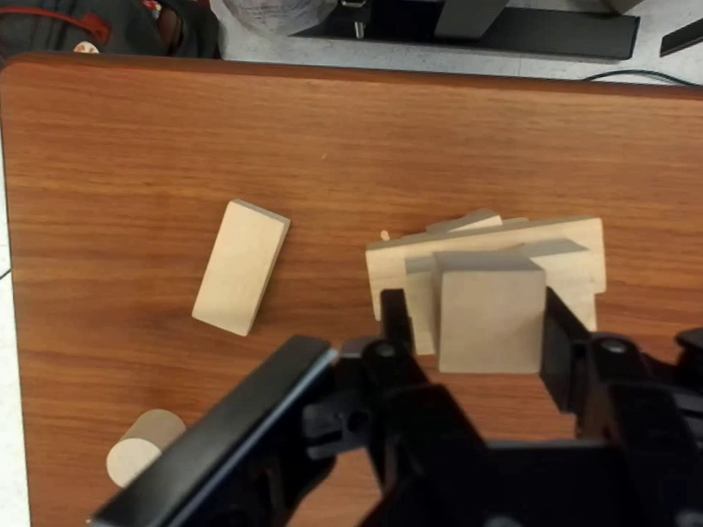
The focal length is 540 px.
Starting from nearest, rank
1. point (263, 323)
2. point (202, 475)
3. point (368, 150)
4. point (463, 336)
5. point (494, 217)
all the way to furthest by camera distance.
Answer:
point (202, 475)
point (463, 336)
point (494, 217)
point (368, 150)
point (263, 323)

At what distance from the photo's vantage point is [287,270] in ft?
0.872

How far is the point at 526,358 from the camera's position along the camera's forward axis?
151 mm

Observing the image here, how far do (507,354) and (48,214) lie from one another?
0.753ft

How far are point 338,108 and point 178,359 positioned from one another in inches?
5.88

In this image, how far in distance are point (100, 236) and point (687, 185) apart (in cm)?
28.1

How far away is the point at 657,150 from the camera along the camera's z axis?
23.9 cm

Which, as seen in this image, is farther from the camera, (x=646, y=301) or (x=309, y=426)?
(x=646, y=301)

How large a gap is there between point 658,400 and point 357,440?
61mm

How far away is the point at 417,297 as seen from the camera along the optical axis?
0.594ft

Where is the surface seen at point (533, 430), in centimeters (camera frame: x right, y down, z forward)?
(9.4, 8.7, 27.3)

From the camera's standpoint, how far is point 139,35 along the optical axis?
2.669 feet

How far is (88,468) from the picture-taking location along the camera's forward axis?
11.71 inches

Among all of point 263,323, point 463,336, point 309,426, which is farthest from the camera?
point 263,323

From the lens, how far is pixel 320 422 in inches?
4.44

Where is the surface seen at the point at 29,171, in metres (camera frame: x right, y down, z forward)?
(-0.152, -0.044, 0.265)

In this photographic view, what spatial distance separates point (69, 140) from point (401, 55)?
76.9cm

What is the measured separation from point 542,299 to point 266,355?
165mm

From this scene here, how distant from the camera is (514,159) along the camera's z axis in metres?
0.245

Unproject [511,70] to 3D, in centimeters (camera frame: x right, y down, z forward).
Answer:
(27.9, -33.6, 92.0)

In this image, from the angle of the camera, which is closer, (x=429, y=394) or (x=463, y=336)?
(x=429, y=394)

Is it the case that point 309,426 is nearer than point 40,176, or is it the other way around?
point 309,426

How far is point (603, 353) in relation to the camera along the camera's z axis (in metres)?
0.117
